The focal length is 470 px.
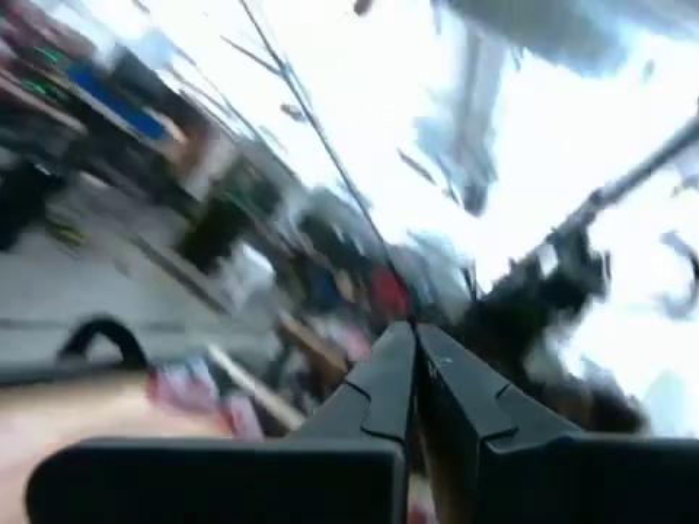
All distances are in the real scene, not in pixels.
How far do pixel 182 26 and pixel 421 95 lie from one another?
2.343m

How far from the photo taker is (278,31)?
14.200 ft

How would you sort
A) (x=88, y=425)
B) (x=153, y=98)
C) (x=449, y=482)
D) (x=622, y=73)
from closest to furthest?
(x=449, y=482) < (x=88, y=425) < (x=622, y=73) < (x=153, y=98)

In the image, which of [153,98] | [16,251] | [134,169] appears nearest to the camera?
[16,251]

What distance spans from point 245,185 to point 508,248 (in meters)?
2.919

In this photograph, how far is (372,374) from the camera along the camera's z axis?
0.251 feet

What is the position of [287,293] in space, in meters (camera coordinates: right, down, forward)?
(-0.688, 0.354, 5.371)

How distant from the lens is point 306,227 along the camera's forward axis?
17.291 ft

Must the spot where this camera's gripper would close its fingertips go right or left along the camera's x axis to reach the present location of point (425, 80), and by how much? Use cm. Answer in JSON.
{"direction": "right", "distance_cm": 62.9}

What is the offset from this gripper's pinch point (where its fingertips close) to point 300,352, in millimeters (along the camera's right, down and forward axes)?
(-201, 331, 1721)

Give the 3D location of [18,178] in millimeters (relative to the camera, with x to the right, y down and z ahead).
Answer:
(-2025, -513, 2978)

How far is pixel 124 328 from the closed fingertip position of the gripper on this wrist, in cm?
63.1

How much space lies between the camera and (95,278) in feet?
11.941

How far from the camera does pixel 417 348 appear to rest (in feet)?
0.296

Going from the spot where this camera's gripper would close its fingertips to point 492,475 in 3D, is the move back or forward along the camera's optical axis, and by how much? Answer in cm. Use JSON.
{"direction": "back", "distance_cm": 5.1}

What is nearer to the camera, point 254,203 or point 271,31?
point 271,31

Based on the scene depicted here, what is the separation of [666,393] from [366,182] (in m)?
3.322

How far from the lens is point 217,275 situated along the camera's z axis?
214.51 inches

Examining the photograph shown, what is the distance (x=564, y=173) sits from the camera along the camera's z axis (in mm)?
3614

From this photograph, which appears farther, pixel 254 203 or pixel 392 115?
pixel 254 203

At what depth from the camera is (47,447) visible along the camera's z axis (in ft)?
1.427

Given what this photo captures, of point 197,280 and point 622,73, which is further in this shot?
point 197,280

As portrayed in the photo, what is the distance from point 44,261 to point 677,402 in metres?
4.902

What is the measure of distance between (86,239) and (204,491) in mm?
4856

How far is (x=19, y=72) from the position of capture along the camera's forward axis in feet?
11.376

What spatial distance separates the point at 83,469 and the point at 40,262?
12.529 ft

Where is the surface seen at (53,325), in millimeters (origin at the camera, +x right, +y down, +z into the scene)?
(-1602, 344, 2621)
